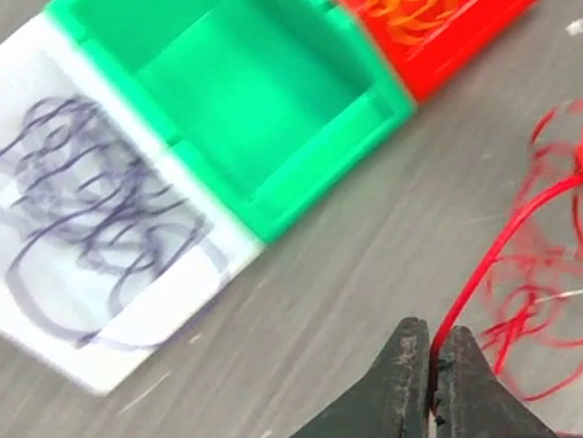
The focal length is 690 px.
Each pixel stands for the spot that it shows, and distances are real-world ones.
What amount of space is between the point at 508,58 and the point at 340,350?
21.2cm

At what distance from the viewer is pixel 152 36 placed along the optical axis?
19.20 inches

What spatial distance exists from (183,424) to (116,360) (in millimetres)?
57

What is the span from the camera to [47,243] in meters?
0.457

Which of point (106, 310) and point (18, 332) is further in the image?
point (106, 310)

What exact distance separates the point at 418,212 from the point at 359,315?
72mm

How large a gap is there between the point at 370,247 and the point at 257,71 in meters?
0.145

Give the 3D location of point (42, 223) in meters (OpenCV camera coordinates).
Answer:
(-0.148, 0.004, 0.465)

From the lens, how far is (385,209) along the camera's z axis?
0.425 m

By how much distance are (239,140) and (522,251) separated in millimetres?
194

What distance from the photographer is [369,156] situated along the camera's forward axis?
438 millimetres

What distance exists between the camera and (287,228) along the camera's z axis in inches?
16.20

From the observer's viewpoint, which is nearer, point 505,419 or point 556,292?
point 505,419

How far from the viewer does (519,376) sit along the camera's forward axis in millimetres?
371

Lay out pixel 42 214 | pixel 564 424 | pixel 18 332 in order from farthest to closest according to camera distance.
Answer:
pixel 42 214, pixel 18 332, pixel 564 424

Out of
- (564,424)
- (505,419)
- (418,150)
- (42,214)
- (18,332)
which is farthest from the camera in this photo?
(42,214)

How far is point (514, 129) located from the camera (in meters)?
0.416

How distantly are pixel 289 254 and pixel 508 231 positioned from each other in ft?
0.502

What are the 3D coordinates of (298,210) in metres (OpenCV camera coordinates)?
(0.006, -0.004, 0.405)

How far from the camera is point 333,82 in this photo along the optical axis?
458 millimetres

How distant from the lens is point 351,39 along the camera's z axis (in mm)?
383

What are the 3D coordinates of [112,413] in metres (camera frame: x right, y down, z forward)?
(-0.103, 0.115, 0.434)

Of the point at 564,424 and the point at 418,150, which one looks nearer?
the point at 564,424
